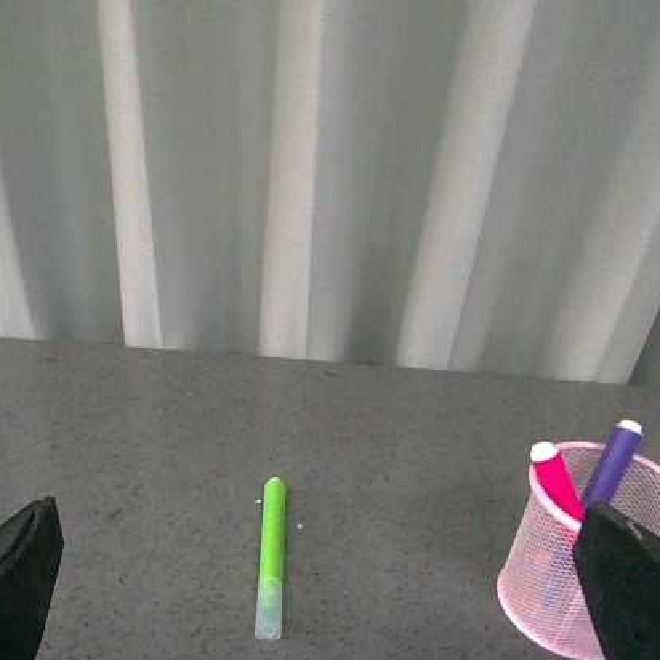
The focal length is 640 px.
(1) Is the pink pen seen at (548, 462) rightward of where the gripper currently is?
Solution: Yes
(2) how much to nudge the hand left or right for the purple pen seen at (627, 434)
Solution: 18.4 cm to the right
(3) How far forward is the purple pen seen at (627, 434), measured from the fingertips along where the gripper points?
Solution: 19.6 cm
(4) How far ahead of the fingertips is the pink pen seen at (548, 462), measured along the gripper's pointing direction?
Solution: 22.6 cm
